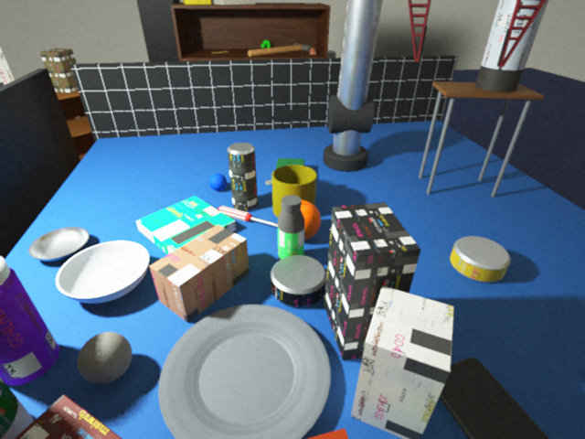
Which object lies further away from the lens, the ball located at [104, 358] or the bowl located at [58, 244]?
The bowl
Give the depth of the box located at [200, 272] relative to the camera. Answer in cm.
47.0 cm
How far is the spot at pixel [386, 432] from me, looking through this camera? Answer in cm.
37.0 cm
